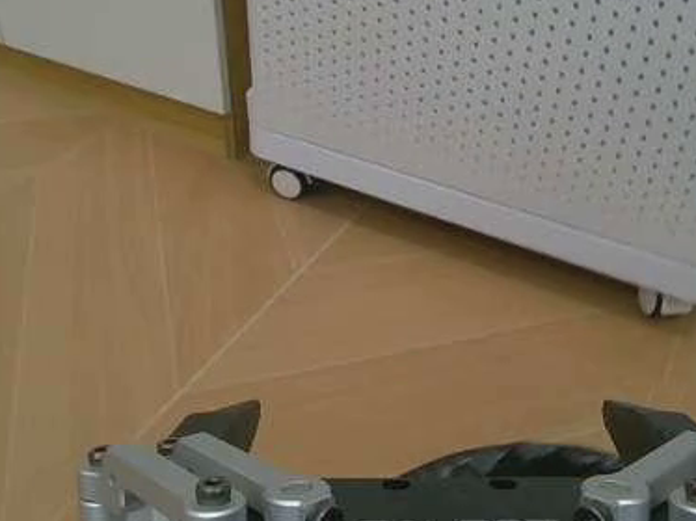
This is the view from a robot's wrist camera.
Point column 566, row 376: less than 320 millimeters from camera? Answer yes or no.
No

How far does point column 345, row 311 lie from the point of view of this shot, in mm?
769 millimeters

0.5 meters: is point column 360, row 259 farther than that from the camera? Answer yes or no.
Yes

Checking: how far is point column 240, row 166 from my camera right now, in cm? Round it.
97 centimeters

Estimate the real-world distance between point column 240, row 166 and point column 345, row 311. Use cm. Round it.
30 centimeters

